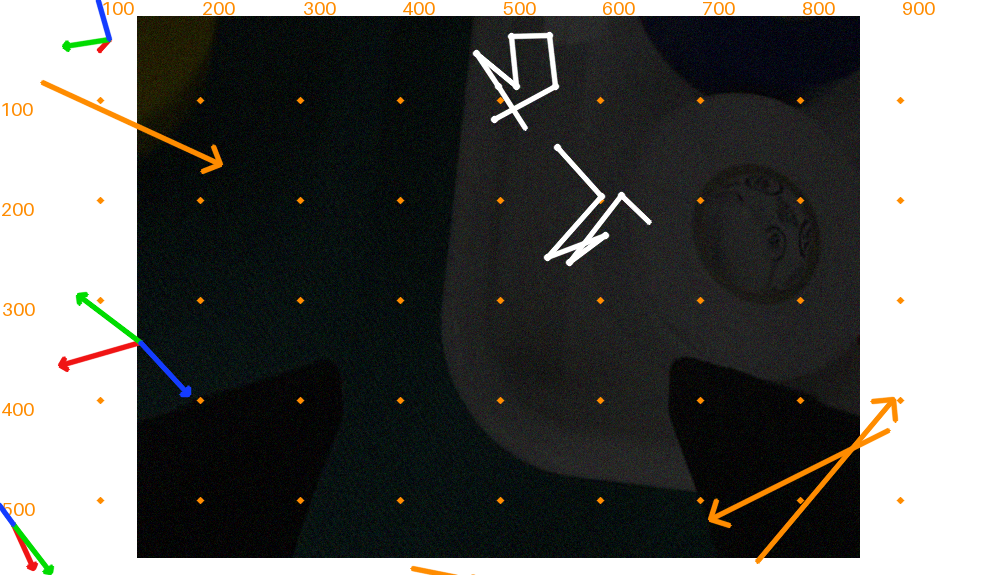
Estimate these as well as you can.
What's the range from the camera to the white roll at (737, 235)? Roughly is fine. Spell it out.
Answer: twenty-nine centimetres
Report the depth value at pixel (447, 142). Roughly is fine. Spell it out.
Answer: twenty-eight centimetres
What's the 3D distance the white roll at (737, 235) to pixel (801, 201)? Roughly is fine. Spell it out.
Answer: two centimetres
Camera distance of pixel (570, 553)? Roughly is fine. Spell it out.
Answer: twenty-six centimetres
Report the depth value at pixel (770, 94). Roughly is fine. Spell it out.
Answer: twenty-nine centimetres
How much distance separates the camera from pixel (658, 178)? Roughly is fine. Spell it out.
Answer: twenty-seven centimetres
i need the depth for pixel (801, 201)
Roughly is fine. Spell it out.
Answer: twenty-eight centimetres
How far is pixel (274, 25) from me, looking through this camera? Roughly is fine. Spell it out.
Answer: twenty-seven centimetres
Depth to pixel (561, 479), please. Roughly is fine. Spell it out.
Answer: twenty-six centimetres
